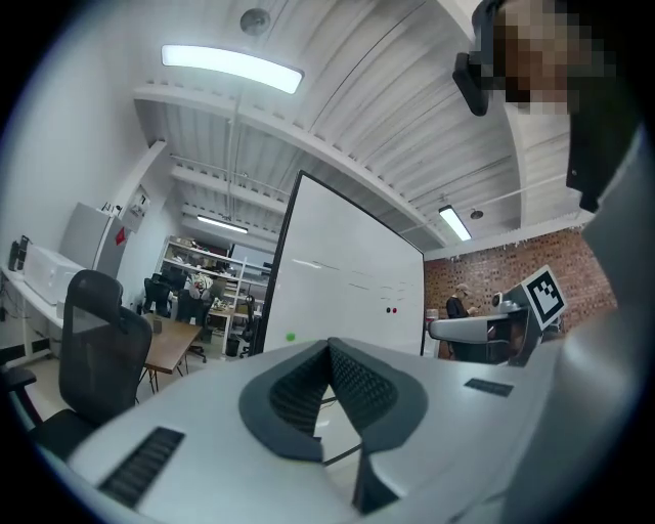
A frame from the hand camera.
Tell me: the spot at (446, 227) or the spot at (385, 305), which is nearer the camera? the spot at (385, 305)
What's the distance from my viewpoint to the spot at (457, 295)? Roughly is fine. 7 feet
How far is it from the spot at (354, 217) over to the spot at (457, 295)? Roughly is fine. 9 feet
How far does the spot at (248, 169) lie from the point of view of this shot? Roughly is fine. 7 feet
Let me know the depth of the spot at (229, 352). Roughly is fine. 8 feet
